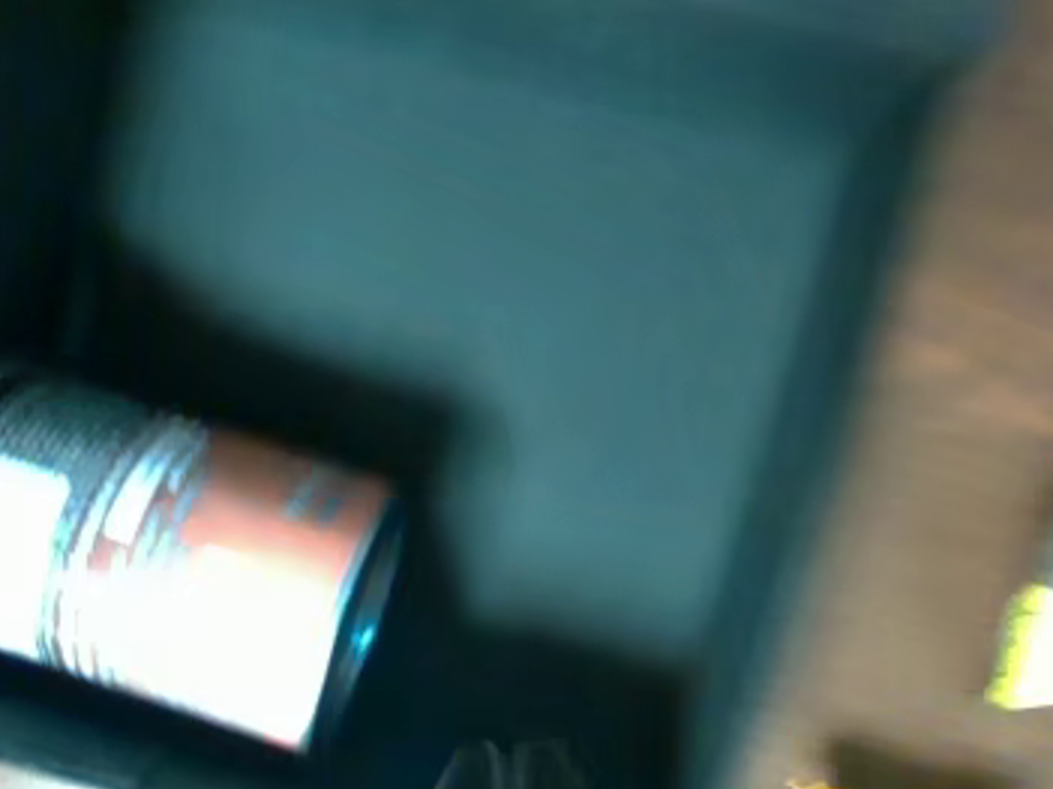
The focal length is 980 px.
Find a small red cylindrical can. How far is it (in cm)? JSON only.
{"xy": [115, 538], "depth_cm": 20.8}
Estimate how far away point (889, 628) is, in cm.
26.5
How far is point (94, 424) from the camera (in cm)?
22.3
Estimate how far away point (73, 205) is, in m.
0.258
